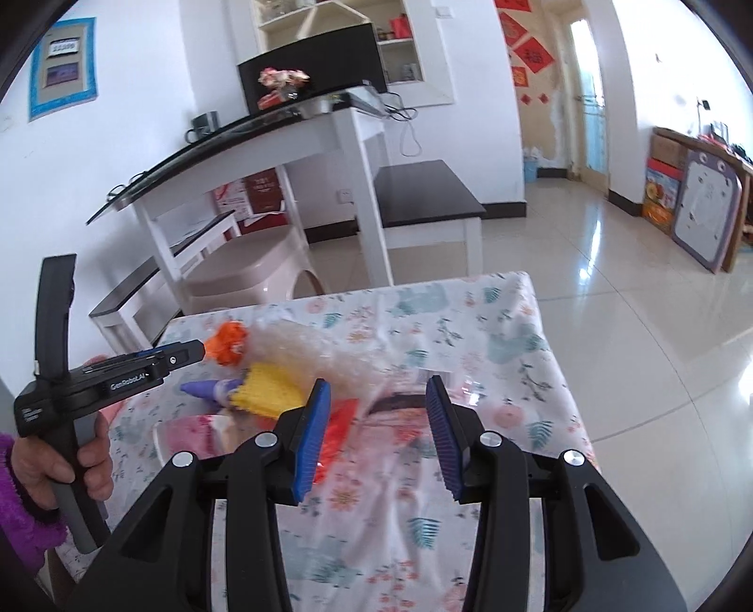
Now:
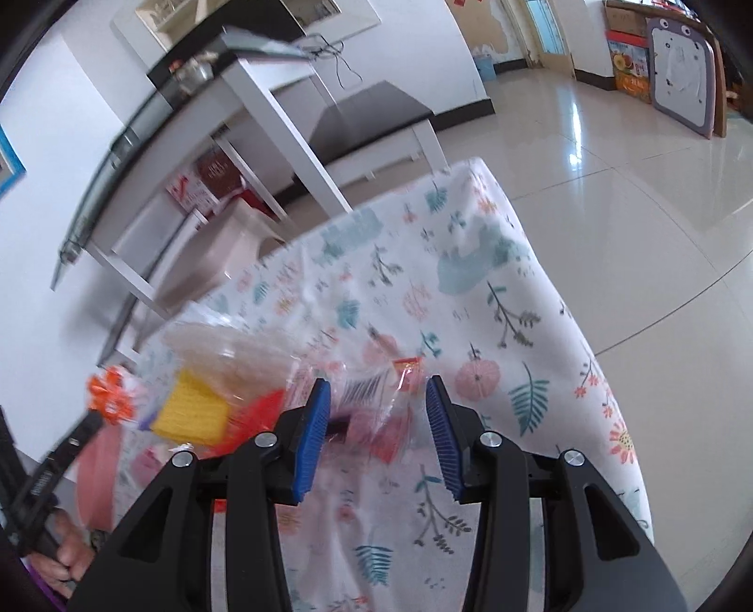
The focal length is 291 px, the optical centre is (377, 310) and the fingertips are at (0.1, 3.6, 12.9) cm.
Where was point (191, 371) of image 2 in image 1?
[283, 360]
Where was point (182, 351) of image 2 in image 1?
[272, 343]
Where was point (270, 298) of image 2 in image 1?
[342, 327]
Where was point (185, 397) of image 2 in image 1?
[269, 380]
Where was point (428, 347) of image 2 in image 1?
[477, 392]
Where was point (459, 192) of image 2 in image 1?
[509, 294]
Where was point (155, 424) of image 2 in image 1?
[236, 394]
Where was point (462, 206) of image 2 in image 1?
[510, 305]
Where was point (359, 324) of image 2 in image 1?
[426, 367]
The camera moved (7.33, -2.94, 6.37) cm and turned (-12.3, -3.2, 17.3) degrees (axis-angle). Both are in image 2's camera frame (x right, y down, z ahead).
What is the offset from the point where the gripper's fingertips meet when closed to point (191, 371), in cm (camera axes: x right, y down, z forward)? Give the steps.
Same point in image 1: (283, 360)
Lens distortion: too large to triangulate
Depth ≈ 18.2 cm
Right of the camera ≈ -13.9 cm
Down from the camera ≈ 4.5 cm
From the fingertips = (right, down, depth) − fingertips = (-13.9, 4.5, 18.2) − (0.1, 3.6, 12.9) = (-14.0, 0.9, 5.3) cm
Between the fingers? no
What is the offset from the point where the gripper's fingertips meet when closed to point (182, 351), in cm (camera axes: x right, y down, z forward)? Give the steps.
Same point in image 1: (272, 343)
Lens distortion: too large to triangulate
Depth ≈ 18.0 cm
Right of the camera ≈ -14.5 cm
Down from the camera ≈ 3.0 cm
From the fingertips = (right, down, depth) − fingertips = (-14.5, 3.0, 18.0) − (0.1, 3.6, 12.9) = (-14.6, -0.6, 5.1) cm
Between the fingers? no
